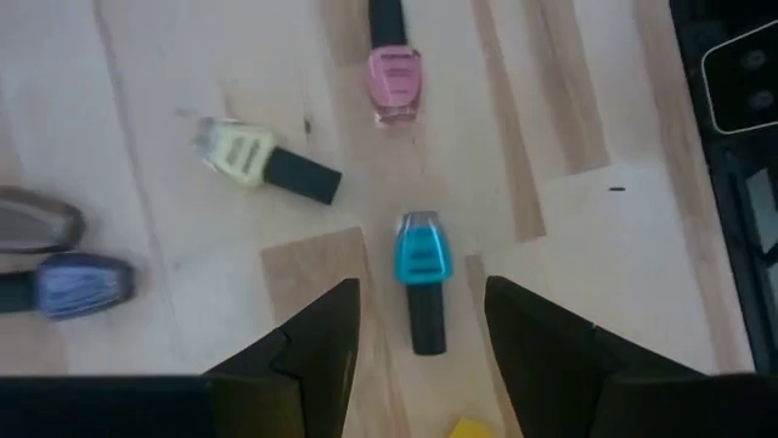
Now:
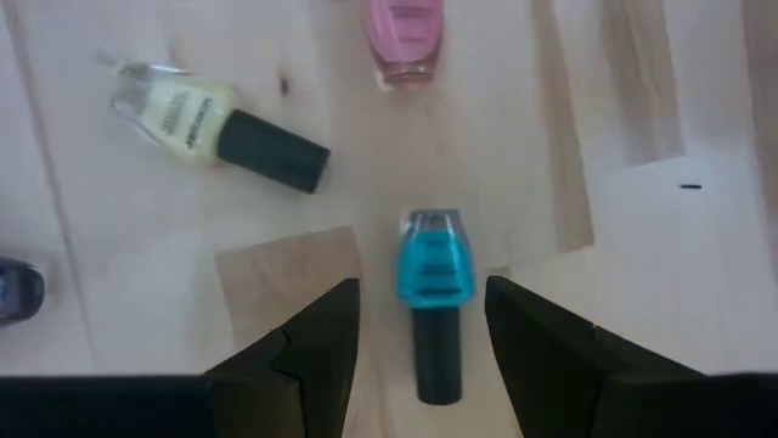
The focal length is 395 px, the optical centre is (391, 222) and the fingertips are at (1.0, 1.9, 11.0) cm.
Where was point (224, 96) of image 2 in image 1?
[268, 138]
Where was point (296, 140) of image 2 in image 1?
[318, 167]
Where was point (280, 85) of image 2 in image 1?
[304, 126]
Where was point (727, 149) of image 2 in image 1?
[644, 159]
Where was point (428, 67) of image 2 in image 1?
[412, 110]
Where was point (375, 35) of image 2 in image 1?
[373, 89]
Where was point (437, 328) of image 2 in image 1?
[426, 298]
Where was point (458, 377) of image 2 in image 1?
[443, 335]
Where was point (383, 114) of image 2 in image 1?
[381, 145]
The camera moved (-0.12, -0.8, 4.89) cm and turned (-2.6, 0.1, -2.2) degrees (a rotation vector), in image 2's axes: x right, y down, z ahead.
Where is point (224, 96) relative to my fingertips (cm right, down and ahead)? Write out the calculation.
Match in image 1: (268, 138)
Lens distortion: small
Without the rotation = (268, 138) rotated by (2.6, -0.1, 2.2) degrees = (270, 114)
Disparity in x = 270 - 224 = 46 px
Pixels from centre = 270 - 391 = -121 px
Depth = (focal length * move right - pixels from centre * move ahead) / disparity = (395 * (-0.12) - (-121) * 4.89) / 46 = (-47.4 - (-591.69)) / 46 = 544.29 / 46 = 11.8 cm
Right of the camera = (x - centre x) * depth / focal length = (224 - 391) * 11.8 / 395 = -5.0 cm
Down from the camera = (y - centre y) * depth / focal length = (96 - 222) * 11.8 / 395 = -3.8 cm
From the fingertips = (right, down, depth) - fingertips = (-5.0, -3.8, 11.8) - (1.0, 1.9, 11.0) = (-6.0, -5.7, 0.8) cm
Between the fingers? no
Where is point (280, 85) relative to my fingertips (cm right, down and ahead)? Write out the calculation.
Match in image 1: (304, 126)
Lens distortion: small
Without the rotation = (304, 126) rotated by (2.6, -0.1, 2.2) degrees = (306, 103)
Disparity in x = 306 - 280 = 26 px
Pixels from centre = 306 - 391 = -85 px
Depth = (focal length * move right - pixels from centre * move ahead) / disparity = (395 * (-0.12) - (-85) * 4.89) / 26 = (-47.4 - (-415.65)) / 26 = 368.25 / 26 = 14.2 cm
Right of the camera = (x - centre x) * depth / focal length = (280 - 391) * 14.2 / 395 = -4.0 cm
Down from the camera = (y - centre y) * depth / focal length = (85 - 222) * 14.2 / 395 = -4.9 cm
From the fingertips = (right, down, depth) - fingertips = (-4.0, -4.9, 14.2) - (1.0, 1.9, 11.0) = (-5.0, -6.8, 3.2) cm
Between the fingers? no
